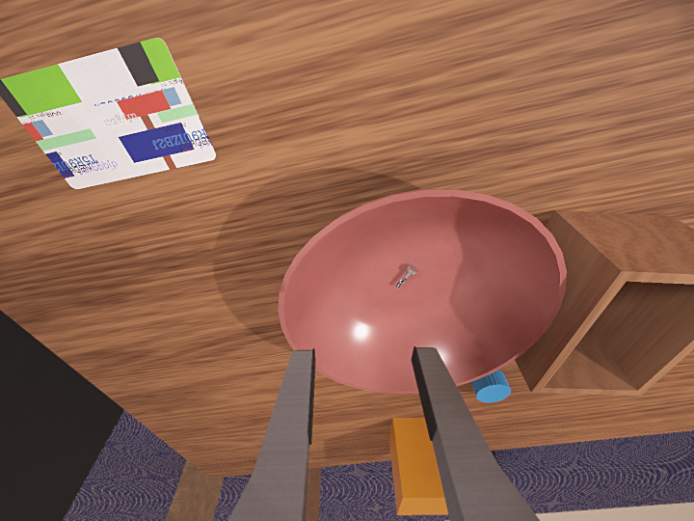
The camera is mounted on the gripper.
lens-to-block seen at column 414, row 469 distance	11.7 inches
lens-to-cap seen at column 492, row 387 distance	10.8 inches
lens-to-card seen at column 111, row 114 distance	6.1 inches
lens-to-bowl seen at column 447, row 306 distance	8.9 inches
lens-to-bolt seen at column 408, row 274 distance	8.1 inches
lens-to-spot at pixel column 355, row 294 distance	8.7 inches
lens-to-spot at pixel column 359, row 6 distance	5.2 inches
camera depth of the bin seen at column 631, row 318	8.2 inches
